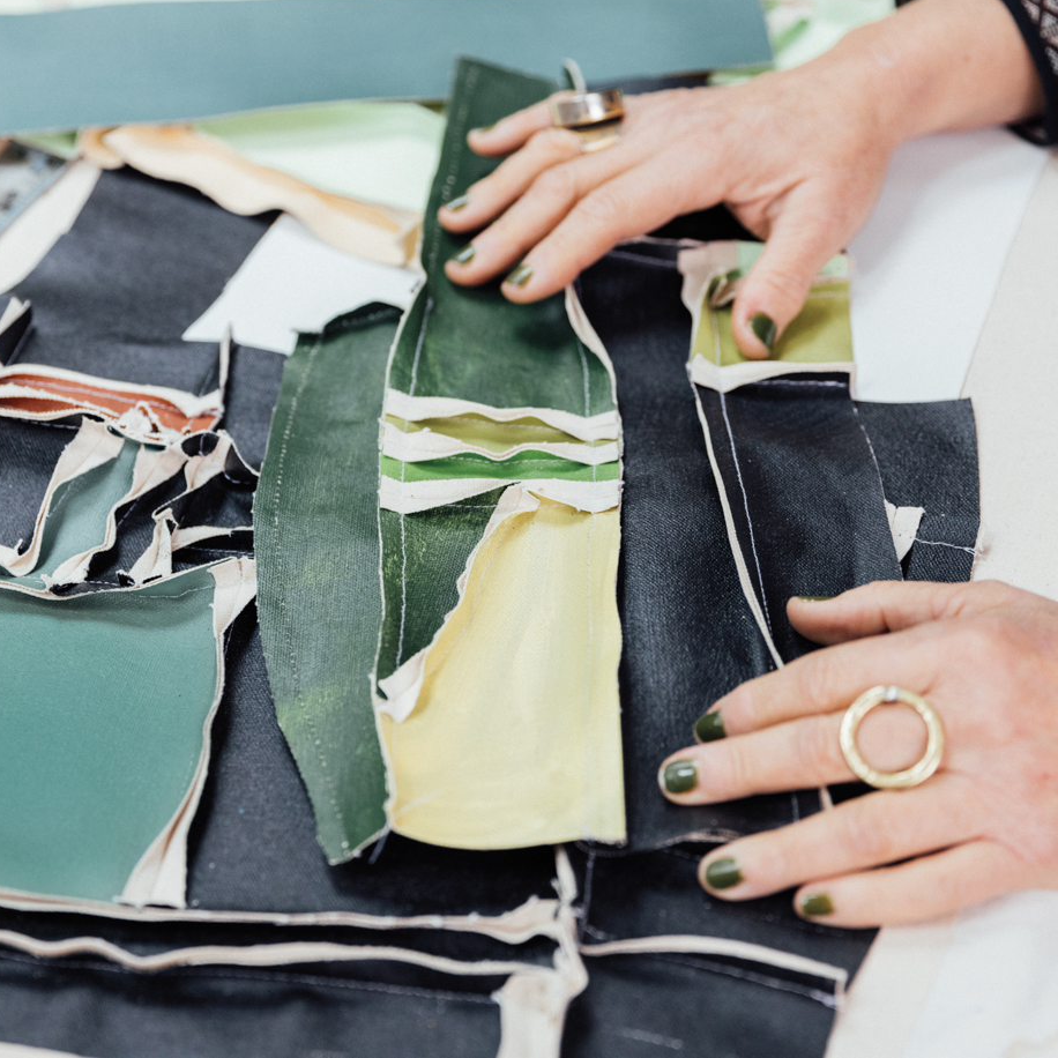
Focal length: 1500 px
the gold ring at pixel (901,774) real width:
30 millimetres.
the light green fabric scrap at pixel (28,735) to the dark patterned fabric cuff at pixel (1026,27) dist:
494 millimetres.
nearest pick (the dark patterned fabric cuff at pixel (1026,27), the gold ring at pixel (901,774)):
The gold ring.
